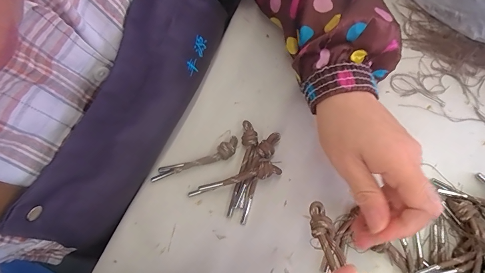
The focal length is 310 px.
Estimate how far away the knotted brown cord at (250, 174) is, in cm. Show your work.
Opposite edges: (188, 193), (281, 169)
Real size ~ 9.1 cm
Size in the image = sqrt((281 - 188)**2 + (193 - 169)**2) = 96 px
Distance = focal length * real size / size in the image = 310 * 9.1 / 96 = 29.4 cm
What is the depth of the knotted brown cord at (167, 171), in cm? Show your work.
Opposite edges: (151, 181), (237, 144)
Real size ~ 9.1 cm
Size in the image = sqrt((237 - 151)**2 + (181 - 144)**2) = 94 px
Distance = focal length * real size / size in the image = 310 * 9.1 / 94 = 30.0 cm
